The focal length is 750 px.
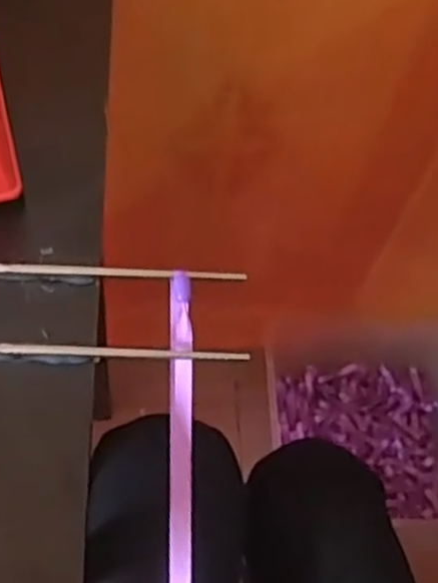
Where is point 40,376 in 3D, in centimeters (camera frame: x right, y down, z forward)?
(-9.1, 4.3, 37.3)

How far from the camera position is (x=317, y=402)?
1163 mm

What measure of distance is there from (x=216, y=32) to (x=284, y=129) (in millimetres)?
148

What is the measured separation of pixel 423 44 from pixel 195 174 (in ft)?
0.81

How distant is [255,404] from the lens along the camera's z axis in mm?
1206

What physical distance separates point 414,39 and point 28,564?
0.60 m

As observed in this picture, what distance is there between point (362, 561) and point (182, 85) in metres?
0.46

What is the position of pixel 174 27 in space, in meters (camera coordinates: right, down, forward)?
(-0.041, -0.224, 0.689)

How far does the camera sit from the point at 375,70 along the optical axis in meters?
0.77

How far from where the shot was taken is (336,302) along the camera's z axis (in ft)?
3.66

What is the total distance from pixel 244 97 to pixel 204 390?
573 mm

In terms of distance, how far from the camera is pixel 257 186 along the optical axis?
2.896ft

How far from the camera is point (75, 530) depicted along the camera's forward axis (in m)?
0.33

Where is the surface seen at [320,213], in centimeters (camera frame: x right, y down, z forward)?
(11.9, -8.9, 95.7)

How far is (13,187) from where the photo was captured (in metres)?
0.42

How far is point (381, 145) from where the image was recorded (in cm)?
86.5

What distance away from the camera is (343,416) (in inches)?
45.32

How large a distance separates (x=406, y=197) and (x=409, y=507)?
18.51 inches
